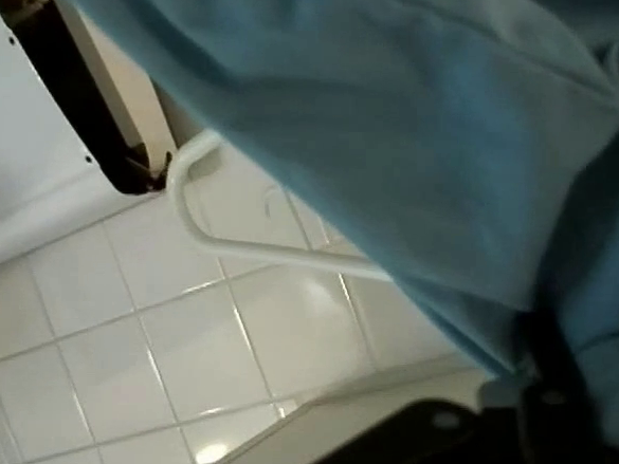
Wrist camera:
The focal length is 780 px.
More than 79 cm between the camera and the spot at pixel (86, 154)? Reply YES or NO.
NO.

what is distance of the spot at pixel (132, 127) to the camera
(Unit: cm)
Approximately 62.0 cm.

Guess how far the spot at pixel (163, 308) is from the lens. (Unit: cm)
Approximately 72.2 cm.

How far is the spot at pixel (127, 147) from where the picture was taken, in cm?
Approximately 62.1 cm.

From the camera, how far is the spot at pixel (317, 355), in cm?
Approximately 64.5 cm.

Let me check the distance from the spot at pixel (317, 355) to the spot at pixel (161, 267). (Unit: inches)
Approximately 6.6 in.

